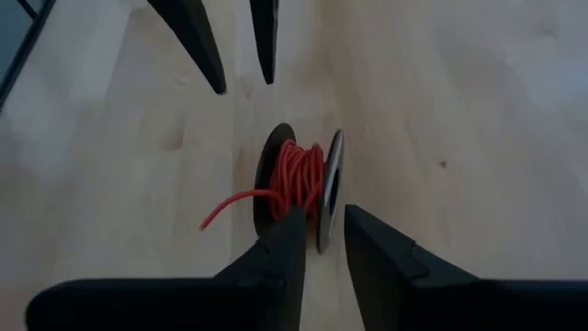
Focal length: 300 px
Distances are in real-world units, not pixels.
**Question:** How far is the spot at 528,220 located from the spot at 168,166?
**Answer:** 245 mm

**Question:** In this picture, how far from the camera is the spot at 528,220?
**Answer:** 172 mm

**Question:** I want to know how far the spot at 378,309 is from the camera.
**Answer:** 73 mm

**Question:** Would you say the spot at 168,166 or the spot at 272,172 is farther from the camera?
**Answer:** the spot at 168,166

